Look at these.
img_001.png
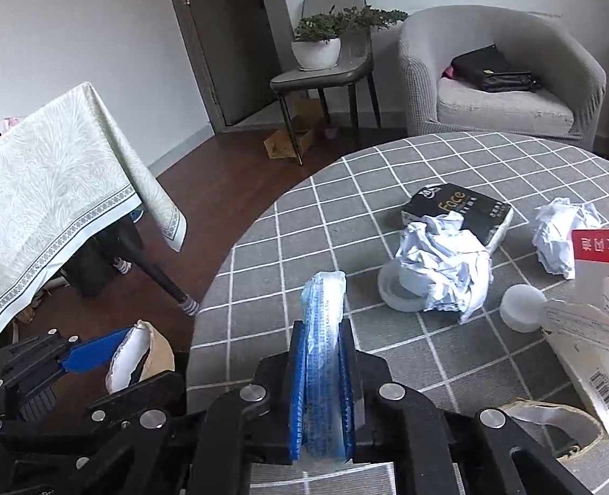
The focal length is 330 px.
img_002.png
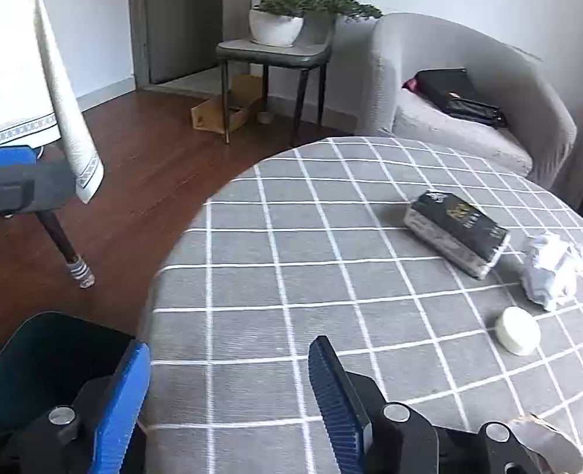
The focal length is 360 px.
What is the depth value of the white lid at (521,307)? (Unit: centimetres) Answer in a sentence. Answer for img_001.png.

The distance between the lens and the white lid at (521,307) is 16.0 cm.

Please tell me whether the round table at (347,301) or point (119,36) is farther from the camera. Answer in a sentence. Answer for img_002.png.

Comparing the round table at (347,301) with point (119,36), the object at greater depth is point (119,36).

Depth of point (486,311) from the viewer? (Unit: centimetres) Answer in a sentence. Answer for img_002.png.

The scene depth at point (486,311) is 20.5 cm.

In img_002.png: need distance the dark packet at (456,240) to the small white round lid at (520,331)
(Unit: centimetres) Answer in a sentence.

Between the dark packet at (456,240) and the small white round lid at (520,331), the distance is 7.6 cm.

